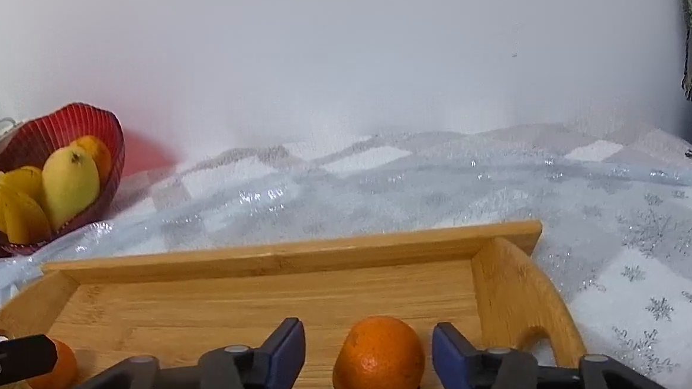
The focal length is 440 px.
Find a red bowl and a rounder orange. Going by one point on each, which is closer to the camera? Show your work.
Red bowl: at (38, 137), depth ≈ 47.3 cm
Rounder orange: at (380, 363), depth ≈ 16.3 cm
Depths: 16.3 < 47.3
Answer: rounder orange
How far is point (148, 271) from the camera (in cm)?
28.3
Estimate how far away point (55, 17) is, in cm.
45.5
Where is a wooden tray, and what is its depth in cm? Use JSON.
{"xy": [173, 308], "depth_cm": 25.9}
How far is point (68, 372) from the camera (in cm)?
20.5
